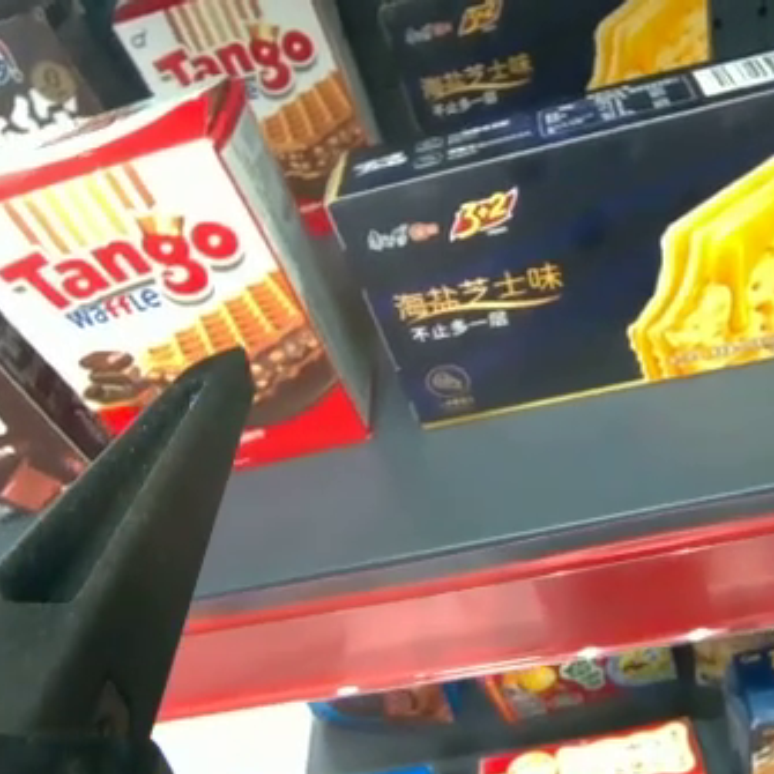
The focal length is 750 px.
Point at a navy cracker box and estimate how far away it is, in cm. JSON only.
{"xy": [590, 239], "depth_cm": 24.9}
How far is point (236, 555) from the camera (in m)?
0.28
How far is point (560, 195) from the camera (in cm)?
23.9
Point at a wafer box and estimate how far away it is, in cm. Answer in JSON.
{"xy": [128, 239], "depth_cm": 22.7}
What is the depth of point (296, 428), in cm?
30.1
